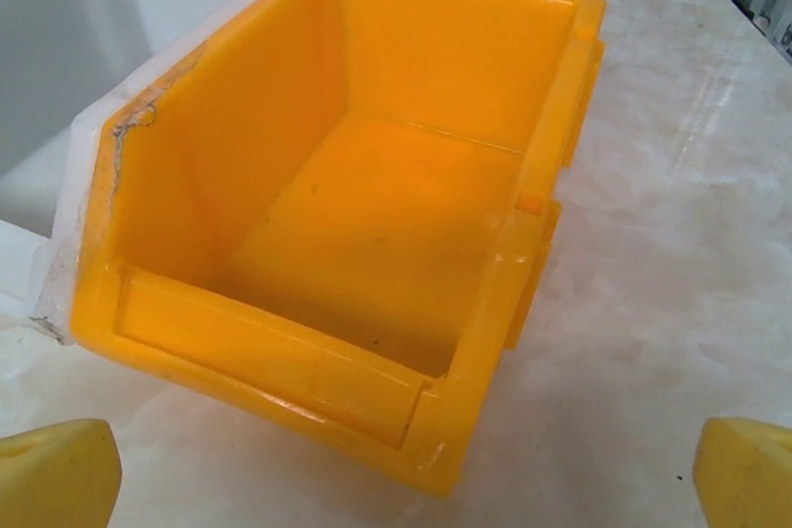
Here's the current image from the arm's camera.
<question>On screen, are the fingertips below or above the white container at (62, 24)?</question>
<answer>Below</answer>
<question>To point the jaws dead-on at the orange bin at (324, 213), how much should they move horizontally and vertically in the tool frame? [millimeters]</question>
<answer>Left 34 millimeters, down 31 millimeters</answer>
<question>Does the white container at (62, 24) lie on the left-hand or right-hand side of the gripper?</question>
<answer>Left</answer>
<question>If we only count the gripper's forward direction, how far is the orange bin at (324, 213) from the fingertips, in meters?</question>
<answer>Approx. 0.158 meters</answer>
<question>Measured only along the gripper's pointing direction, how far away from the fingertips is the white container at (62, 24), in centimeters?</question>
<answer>Approx. 20.9 centimeters</answer>
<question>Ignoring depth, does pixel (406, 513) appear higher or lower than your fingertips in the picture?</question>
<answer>Lower</answer>
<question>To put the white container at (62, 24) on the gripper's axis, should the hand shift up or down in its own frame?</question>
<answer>Up</answer>
